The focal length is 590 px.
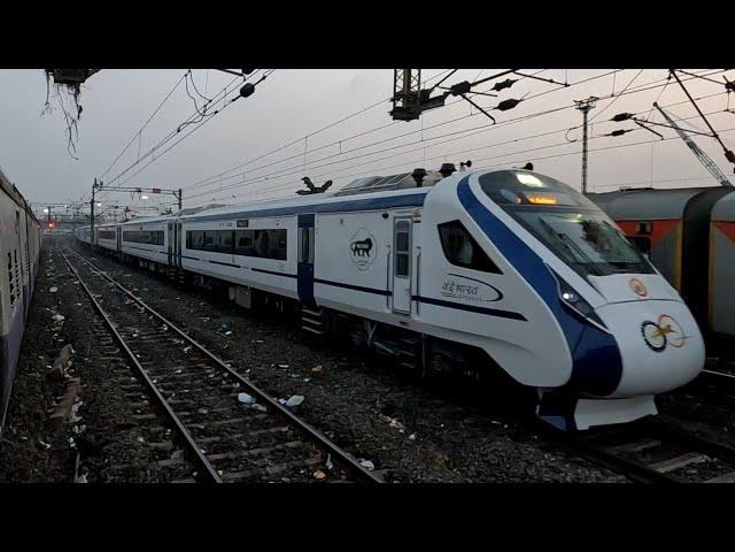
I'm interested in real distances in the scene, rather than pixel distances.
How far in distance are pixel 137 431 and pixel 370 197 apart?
15.6ft

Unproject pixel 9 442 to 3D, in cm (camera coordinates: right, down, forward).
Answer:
(-373, 173, 612)

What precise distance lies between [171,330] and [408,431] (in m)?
7.95

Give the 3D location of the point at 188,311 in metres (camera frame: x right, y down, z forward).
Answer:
(-4.86, 0.95, 15.96)

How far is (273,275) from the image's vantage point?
12680mm

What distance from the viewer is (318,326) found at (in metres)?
11.0

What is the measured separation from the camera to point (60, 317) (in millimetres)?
14805

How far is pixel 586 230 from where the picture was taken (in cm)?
668

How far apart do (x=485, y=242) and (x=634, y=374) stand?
2.06 metres

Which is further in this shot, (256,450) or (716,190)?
(716,190)

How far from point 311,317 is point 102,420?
191 inches

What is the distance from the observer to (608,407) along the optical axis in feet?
19.8

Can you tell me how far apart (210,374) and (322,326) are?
2395 mm

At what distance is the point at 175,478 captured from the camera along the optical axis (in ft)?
17.8

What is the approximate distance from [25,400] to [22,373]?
178 centimetres

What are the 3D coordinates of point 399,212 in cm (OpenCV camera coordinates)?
(45, -91, 834)

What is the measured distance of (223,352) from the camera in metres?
10.7

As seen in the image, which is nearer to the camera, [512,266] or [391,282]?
[512,266]

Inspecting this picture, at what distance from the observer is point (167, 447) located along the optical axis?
614cm

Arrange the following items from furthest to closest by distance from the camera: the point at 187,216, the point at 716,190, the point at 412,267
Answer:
1. the point at 187,216
2. the point at 716,190
3. the point at 412,267

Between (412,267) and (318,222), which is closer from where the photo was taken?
(412,267)

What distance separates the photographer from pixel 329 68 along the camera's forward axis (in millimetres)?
3354

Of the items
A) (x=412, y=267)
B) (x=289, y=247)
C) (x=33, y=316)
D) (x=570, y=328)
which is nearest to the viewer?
(x=570, y=328)
